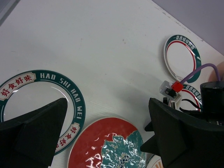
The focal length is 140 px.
Query: Looking down from my wrist, is the lettered-rim plate located at (75, 98) off to my left?
Result: yes
Query: What advance is still needed to bring the fingertips level with the lettered-rim plate located at (75, 98)? Give it in millimetres.
Result: 113 mm
